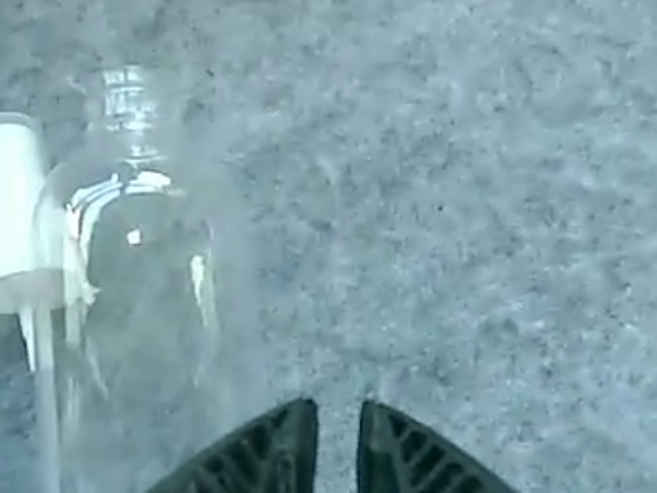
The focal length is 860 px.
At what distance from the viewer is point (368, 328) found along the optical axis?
0.179 metres

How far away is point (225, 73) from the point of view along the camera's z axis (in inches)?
8.02

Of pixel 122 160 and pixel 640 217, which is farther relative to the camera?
pixel 122 160

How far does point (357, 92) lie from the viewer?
196mm

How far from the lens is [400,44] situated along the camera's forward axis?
197mm

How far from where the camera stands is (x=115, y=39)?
212 mm

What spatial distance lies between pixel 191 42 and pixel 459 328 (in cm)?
9.4

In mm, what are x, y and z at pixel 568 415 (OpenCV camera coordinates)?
(47, 33, 166)

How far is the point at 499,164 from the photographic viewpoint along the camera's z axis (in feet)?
0.603

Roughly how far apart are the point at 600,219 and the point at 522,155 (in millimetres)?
22

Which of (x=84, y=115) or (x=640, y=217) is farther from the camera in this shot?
(x=84, y=115)

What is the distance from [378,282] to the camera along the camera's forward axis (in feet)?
0.596

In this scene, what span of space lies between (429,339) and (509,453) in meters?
0.028

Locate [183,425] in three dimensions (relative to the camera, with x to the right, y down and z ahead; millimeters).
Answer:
(-30, 38, 181)

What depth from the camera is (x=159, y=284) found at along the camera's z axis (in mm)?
192

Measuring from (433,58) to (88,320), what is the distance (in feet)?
0.317

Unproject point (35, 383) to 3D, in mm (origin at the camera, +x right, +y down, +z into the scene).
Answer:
(-64, 30, 191)

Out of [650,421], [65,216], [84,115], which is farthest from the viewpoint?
[84,115]

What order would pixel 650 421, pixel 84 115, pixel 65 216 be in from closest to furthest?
1. pixel 650 421
2. pixel 65 216
3. pixel 84 115

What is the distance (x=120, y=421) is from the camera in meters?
0.185

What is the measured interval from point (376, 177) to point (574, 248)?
0.045 m

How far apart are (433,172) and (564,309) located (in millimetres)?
41

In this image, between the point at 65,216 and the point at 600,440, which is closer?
the point at 600,440
